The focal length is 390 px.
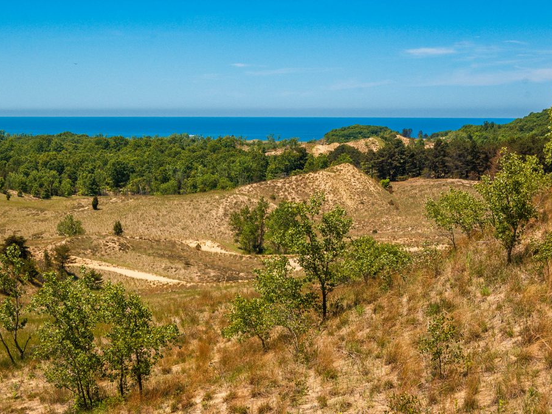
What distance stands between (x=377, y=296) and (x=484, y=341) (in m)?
6.88

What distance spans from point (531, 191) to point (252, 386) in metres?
14.2

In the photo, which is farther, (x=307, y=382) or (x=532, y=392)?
(x=307, y=382)

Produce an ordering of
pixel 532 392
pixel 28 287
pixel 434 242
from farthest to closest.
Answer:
pixel 434 242 → pixel 28 287 → pixel 532 392

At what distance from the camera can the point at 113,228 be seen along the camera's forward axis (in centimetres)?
7722

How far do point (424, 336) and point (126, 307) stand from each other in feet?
37.8

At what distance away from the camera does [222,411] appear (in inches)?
540

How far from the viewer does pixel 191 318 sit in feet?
87.9

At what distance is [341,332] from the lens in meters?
18.0

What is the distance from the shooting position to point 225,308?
27793 mm

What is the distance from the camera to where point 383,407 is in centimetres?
1187

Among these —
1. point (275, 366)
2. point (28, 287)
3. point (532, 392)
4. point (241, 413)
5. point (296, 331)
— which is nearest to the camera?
point (532, 392)

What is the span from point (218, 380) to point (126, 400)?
372cm

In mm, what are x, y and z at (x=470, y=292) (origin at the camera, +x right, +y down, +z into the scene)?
(8473, 3745, 16853)

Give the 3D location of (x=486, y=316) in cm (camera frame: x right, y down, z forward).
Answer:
(816, 424, 1496)

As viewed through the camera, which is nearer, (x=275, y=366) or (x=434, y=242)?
(x=275, y=366)

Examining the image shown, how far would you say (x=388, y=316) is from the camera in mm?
17696

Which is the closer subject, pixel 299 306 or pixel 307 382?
pixel 307 382

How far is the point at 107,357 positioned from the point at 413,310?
42.9ft

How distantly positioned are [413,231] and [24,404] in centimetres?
7164

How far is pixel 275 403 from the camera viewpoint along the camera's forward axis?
524 inches

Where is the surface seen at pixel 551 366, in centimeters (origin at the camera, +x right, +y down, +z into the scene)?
(811, 470, 1141)

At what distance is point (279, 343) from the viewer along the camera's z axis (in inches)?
773
